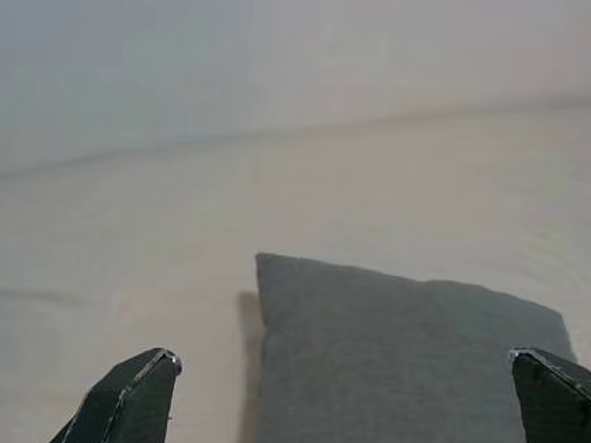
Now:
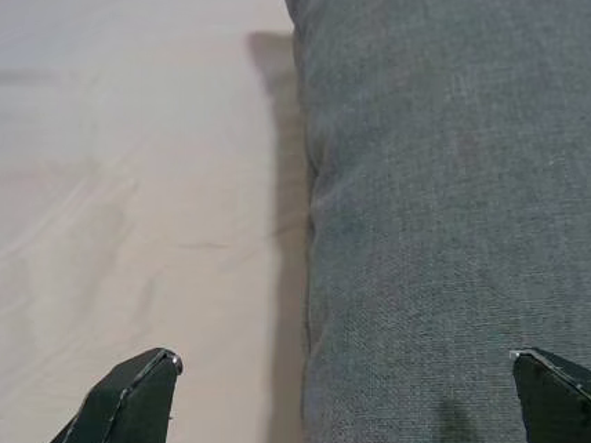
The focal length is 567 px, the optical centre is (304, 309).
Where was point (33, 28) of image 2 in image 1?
[75, 238]
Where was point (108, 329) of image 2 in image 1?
out of view
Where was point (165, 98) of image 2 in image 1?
[166, 334]
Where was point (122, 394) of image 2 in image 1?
on the gripper
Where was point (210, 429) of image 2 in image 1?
out of view
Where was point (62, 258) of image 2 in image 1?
out of view
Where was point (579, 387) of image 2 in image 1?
on the gripper
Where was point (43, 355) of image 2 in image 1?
out of view
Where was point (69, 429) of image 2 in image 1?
on the gripper
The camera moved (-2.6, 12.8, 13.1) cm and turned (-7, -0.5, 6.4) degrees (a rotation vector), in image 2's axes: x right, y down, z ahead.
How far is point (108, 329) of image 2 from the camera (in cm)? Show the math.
In image 1: out of view, so can't triangulate
Depth by eye ≈ 28.9 cm
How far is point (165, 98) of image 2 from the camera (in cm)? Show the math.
In image 1: (166, 334)
Lens distortion: small
Without the rotation = (166, 334) rotated by (7, 0.5, -6.4) degrees = (171, 280)
Disparity in y = 280 - 98 = 182 px
Pixels from centre = 280 - 309 = -29 px
Depth = (focal length * move down - pixels from centre * move ahead) / disparity = (567 * 12.8 - (-29) * 13.1) / 182 = (7257.6 - (-379.9)) / 182 = 7637.5 / 182 = 42.0 cm
